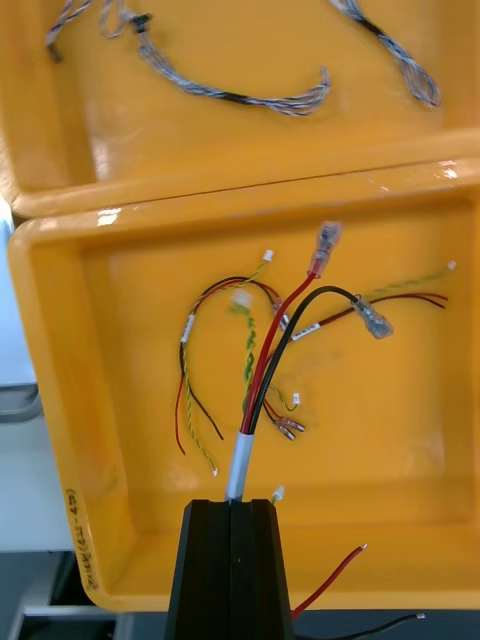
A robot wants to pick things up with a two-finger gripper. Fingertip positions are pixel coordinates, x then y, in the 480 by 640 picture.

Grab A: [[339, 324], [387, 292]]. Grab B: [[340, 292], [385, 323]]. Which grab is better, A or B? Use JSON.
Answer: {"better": "A", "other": "too_narrow"}

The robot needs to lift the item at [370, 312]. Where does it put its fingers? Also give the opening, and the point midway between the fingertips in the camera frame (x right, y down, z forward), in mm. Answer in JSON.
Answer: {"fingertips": [[346, 331], [385, 295]], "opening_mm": 40, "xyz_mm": [103, -5, 303]}

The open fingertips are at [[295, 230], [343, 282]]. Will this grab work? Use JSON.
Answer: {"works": false, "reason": "blocked"}

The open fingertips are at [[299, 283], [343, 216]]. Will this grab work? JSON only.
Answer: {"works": false, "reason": "blocked"}

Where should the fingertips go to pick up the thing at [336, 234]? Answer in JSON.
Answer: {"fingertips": [[284, 263], [355, 249]]}

